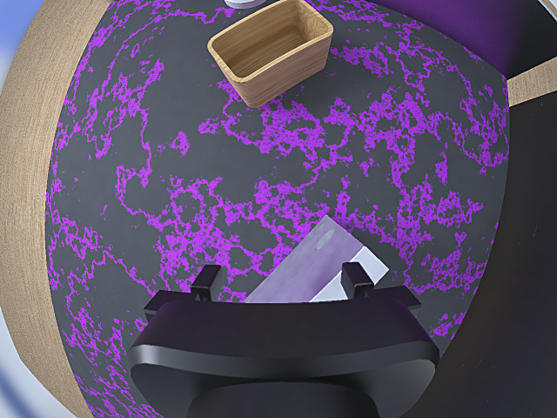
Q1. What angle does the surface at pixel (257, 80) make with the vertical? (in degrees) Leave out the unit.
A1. 1

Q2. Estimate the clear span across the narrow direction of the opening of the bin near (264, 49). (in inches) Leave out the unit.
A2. 3.1

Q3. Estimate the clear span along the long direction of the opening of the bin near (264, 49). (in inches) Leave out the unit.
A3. 5.2

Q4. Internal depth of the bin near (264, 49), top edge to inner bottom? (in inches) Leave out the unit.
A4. 3.3

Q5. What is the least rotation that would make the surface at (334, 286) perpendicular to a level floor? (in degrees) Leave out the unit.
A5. 89

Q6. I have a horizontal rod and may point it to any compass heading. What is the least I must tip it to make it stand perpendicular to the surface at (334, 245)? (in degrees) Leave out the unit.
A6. 0

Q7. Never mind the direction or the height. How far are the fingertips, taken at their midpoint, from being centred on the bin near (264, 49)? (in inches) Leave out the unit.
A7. 9.3

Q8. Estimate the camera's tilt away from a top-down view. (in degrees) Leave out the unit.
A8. 6

